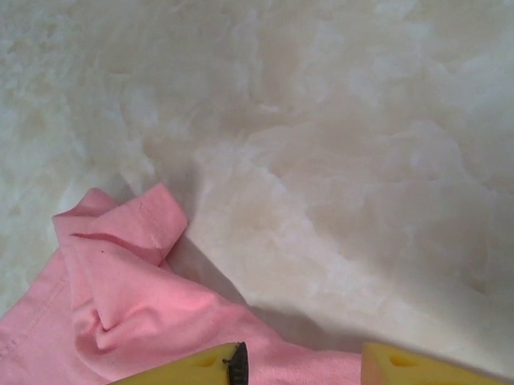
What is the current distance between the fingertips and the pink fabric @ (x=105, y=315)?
~14.1 cm.
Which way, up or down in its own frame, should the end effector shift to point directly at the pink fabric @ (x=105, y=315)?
Down.
